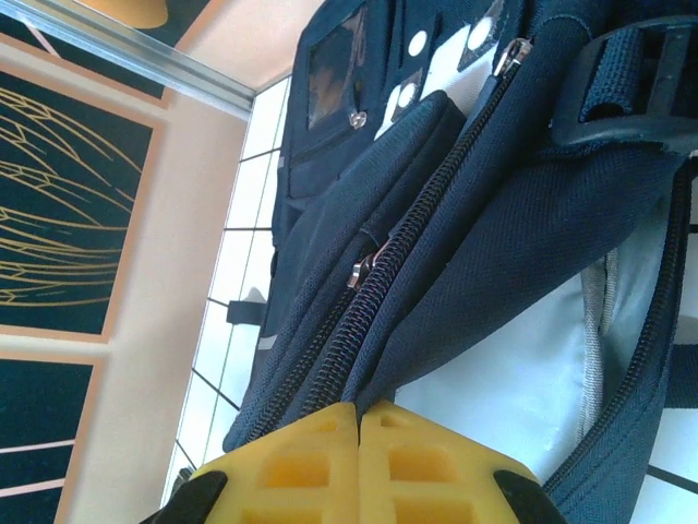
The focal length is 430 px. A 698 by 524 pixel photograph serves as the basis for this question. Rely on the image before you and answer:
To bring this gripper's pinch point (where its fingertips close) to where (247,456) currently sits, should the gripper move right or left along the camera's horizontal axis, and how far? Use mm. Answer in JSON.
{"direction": "left", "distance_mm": 18}

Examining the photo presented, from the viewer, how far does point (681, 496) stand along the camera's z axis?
163 millimetres

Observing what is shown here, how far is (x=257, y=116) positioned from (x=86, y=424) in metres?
0.487

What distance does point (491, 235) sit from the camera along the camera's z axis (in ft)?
0.340

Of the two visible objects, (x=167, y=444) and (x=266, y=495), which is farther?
(x=167, y=444)

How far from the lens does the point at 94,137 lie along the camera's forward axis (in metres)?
0.581

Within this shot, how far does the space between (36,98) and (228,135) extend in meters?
0.250

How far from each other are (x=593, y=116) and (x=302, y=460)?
104mm

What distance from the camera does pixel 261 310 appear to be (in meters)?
0.459

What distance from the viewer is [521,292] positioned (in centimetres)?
10.2

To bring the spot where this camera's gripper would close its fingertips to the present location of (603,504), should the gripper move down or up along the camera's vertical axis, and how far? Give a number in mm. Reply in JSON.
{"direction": "down", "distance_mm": 39}

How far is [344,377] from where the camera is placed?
0.304ft

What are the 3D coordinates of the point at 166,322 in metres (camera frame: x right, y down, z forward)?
(-0.270, 0.083, 0.637)

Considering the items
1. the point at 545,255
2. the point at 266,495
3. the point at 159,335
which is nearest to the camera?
the point at 266,495

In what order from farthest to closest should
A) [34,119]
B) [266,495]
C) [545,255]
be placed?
[34,119] > [545,255] > [266,495]

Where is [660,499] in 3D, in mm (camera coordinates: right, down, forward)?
(122, 91, 167)

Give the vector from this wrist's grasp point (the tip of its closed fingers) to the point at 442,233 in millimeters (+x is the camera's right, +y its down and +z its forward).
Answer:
(20, -42, 10)

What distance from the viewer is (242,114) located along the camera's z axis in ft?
2.250

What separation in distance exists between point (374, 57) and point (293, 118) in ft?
0.367

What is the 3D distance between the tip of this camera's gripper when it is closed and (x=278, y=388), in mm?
22

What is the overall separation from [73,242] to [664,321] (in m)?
0.645

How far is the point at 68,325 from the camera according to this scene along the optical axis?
0.575 meters

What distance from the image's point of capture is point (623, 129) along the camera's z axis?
0.099 metres

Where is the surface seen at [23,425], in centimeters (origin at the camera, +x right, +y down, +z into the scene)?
(-42.1, 20.5, 55.2)

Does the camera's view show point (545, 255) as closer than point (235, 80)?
Yes

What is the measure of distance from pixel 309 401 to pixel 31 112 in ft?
2.079
